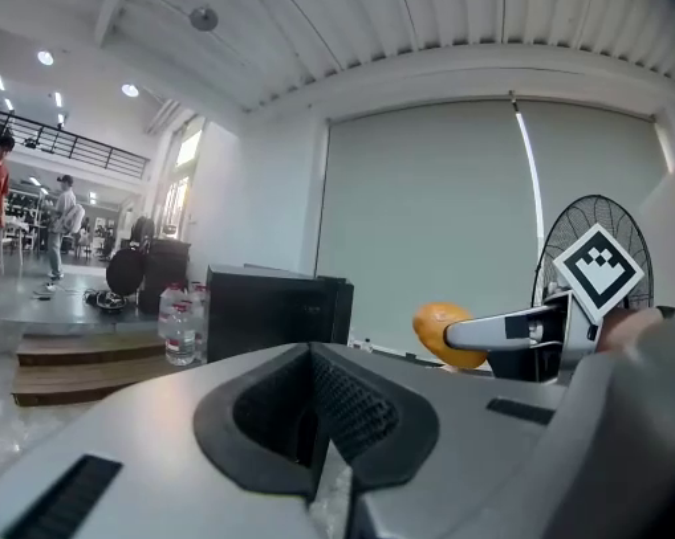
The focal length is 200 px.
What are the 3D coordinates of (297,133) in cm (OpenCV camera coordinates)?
(-40.1, -149.0, 185.9)

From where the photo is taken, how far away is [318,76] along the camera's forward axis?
158.8 cm

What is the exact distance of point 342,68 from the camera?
4.885 feet

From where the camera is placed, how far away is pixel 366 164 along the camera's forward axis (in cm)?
179.5

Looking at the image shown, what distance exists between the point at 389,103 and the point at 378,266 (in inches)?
64.43

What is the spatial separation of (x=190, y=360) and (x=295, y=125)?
2.685 metres

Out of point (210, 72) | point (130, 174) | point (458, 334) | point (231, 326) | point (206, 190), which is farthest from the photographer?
point (130, 174)

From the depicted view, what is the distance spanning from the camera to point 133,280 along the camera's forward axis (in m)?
1.589

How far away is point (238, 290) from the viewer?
20.07 inches

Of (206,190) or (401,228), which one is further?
(206,190)

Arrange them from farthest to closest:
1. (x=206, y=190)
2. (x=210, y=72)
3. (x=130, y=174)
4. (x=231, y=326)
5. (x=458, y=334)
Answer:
1. (x=130, y=174)
2. (x=206, y=190)
3. (x=210, y=72)
4. (x=231, y=326)
5. (x=458, y=334)

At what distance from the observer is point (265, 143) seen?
6.716 feet

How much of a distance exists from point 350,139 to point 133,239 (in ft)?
19.182

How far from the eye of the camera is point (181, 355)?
1395 millimetres

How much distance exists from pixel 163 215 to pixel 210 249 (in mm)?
3468

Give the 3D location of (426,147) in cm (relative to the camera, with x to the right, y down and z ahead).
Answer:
(83.0, -106.8, 156.6)

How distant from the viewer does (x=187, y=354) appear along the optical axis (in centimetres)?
145.1

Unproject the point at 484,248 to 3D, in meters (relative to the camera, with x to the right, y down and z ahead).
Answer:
(1.142, -0.140, 1.403)

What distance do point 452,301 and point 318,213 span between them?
1.424 m

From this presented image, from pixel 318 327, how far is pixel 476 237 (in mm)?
1434

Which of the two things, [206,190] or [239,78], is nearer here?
[239,78]

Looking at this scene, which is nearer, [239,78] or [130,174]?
[239,78]

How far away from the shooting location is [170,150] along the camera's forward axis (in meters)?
4.459
